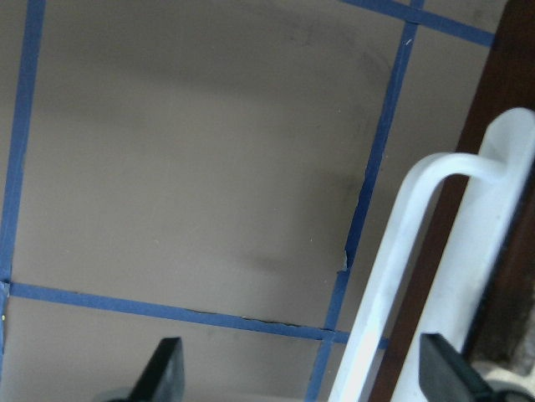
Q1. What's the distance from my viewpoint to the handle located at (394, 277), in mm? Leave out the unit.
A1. 144

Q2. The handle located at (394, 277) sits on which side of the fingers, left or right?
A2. right

